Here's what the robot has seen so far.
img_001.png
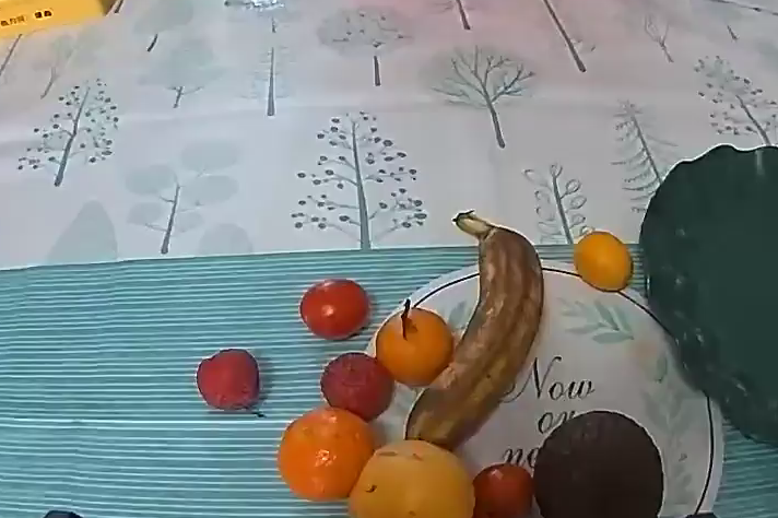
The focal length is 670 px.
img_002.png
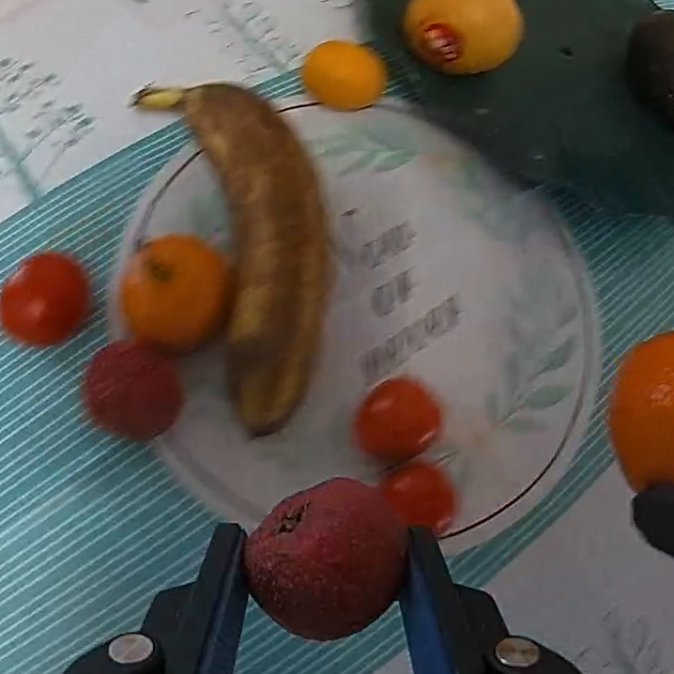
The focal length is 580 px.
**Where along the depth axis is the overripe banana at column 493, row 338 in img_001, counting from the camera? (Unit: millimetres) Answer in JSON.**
{"value_mm": 335}

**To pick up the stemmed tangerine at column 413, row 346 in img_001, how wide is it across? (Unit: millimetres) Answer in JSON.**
{"value_mm": 39}

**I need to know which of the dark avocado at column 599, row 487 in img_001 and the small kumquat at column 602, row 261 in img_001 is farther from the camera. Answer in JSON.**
{"value": "small kumquat"}

